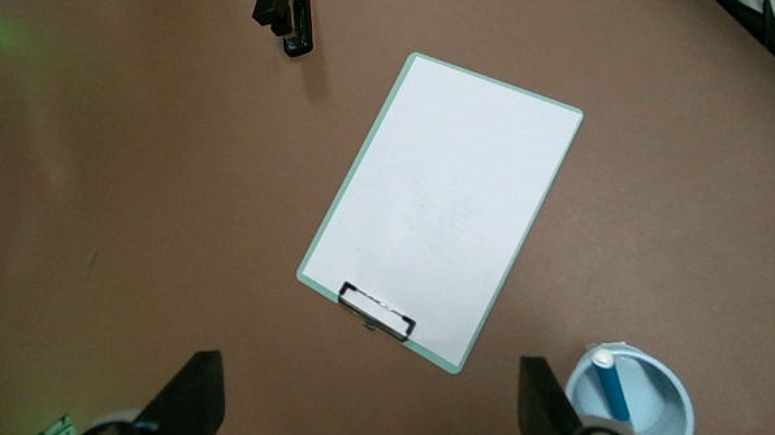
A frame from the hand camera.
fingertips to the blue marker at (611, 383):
16.9 cm to the right, 12.0 cm down, 20.8 cm forward
